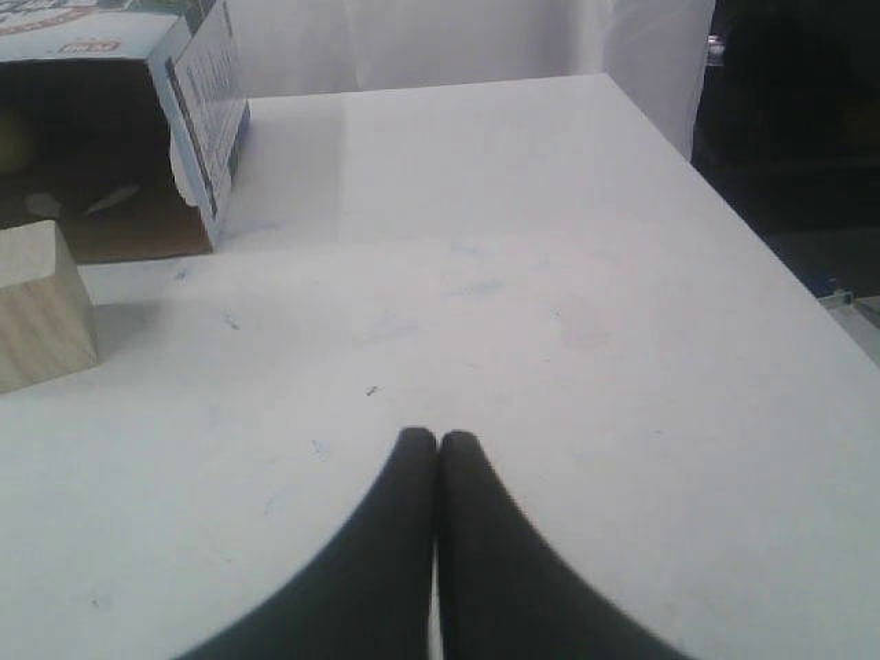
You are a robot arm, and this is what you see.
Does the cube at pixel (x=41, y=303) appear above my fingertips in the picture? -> Yes.
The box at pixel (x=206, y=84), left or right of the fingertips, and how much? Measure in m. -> Best guess: 0.158 metres to the left.
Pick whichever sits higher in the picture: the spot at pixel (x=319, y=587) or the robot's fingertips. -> In the picture, the robot's fingertips appear higher than the spot at pixel (x=319, y=587).
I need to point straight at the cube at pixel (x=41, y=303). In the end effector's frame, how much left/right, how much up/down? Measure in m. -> Go 0.202 metres to the left and 0.052 metres down.
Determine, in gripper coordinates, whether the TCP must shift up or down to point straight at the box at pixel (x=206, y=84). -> To aim directly at the box at pixel (x=206, y=84), the end effector must shift, in its own frame, up.
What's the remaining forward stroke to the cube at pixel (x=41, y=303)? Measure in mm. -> Roughly 232 millimetres.
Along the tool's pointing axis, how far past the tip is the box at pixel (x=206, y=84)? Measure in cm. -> Something like 40.4 centimetres.
